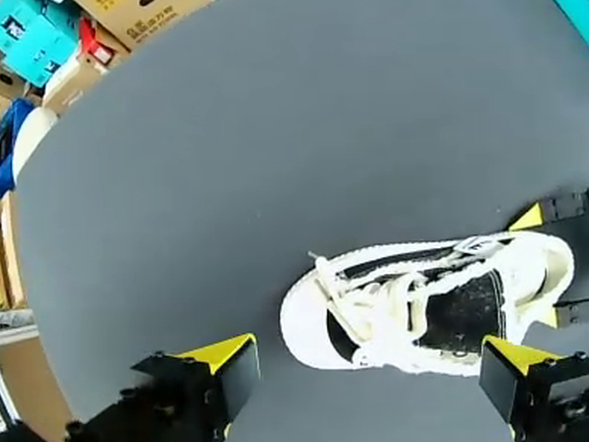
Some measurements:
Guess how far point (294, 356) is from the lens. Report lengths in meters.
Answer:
0.293
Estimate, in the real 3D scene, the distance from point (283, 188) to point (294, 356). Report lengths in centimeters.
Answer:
16.3
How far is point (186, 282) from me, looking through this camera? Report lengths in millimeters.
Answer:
324
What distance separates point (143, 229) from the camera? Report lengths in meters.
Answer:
0.343
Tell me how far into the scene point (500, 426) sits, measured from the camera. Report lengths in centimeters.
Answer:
23.8
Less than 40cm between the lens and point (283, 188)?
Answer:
yes
